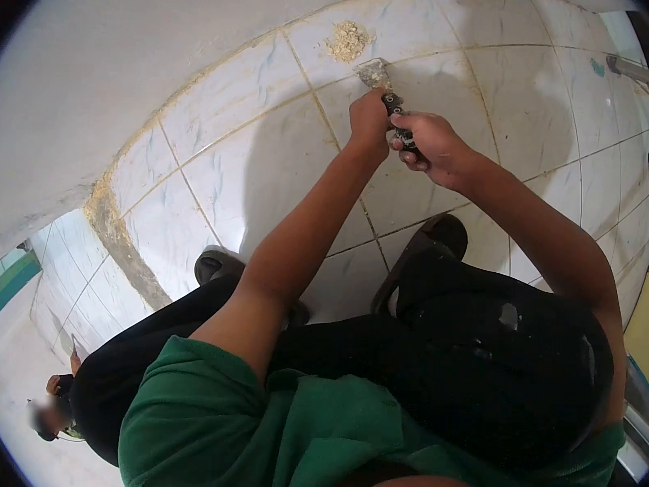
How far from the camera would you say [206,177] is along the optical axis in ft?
1.437

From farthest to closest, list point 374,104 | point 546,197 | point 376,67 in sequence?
point 546,197
point 376,67
point 374,104

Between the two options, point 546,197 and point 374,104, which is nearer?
point 374,104

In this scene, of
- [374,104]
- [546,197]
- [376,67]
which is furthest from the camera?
[546,197]

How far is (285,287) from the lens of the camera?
0.291m

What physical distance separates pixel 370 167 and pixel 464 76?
0.283 meters

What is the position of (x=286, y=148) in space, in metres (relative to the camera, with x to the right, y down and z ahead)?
(-0.067, -0.164, 0.413)

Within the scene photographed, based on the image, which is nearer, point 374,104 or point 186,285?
point 374,104

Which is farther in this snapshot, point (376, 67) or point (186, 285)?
point (186, 285)

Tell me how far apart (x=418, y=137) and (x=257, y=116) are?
28.9 centimetres

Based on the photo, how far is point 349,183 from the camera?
0.968ft

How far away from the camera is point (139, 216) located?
0.475 m

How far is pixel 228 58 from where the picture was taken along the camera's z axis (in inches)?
13.20

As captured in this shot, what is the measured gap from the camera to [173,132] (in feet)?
1.296

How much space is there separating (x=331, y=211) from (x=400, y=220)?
0.211 meters

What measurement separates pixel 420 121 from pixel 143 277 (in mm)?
700

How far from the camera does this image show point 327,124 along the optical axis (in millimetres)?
392

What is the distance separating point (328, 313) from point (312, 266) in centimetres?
26.1

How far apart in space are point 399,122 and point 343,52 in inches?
7.81

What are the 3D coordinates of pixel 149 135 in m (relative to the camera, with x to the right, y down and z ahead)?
(-0.366, -0.223, 0.391)

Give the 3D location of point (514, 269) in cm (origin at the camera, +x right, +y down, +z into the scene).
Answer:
(47.5, 6.4, 49.4)

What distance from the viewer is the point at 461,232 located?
43.9 cm

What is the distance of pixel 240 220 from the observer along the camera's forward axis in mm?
470
